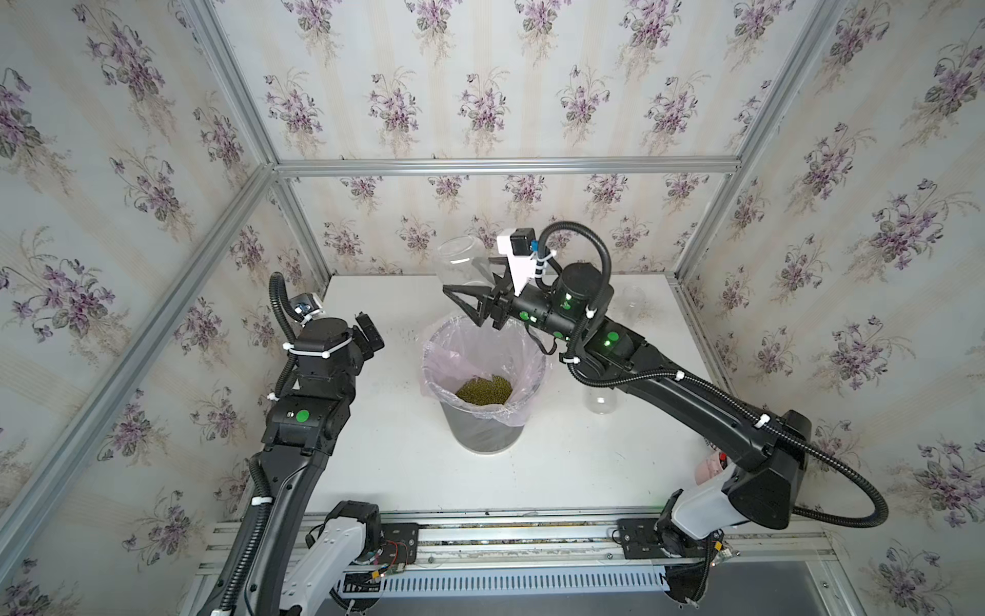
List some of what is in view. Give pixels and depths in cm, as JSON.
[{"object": "green mung beans pile", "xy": [493, 389], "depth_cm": 92.5}]
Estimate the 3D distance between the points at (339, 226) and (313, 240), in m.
0.097
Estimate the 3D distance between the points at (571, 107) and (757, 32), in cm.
39.6
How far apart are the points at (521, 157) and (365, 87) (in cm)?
40.2
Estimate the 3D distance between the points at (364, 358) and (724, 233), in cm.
103.5
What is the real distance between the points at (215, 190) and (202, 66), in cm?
24.1
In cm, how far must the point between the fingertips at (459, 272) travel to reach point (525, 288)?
11.3
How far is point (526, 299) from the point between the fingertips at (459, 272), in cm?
12.2
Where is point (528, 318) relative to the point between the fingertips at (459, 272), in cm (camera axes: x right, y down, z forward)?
10.6, 7.2, -4.4
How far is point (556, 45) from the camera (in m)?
0.806
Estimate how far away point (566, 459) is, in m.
0.859
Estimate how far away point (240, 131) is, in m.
0.852
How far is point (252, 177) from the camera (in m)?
0.884
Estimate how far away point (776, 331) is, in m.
0.897
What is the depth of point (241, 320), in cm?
87.1
